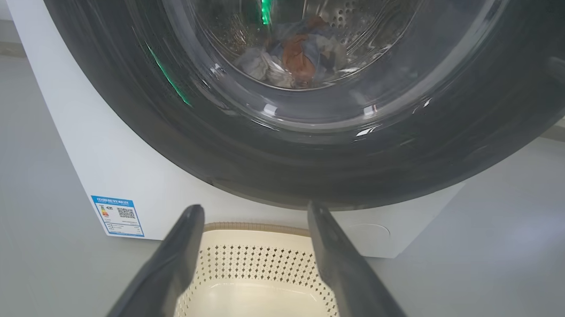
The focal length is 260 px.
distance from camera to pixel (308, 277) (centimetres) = 46.3
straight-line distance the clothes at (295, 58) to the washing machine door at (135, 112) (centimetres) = 25.7
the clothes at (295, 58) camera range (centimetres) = 41.6
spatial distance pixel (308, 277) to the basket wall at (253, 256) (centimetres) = 11.4
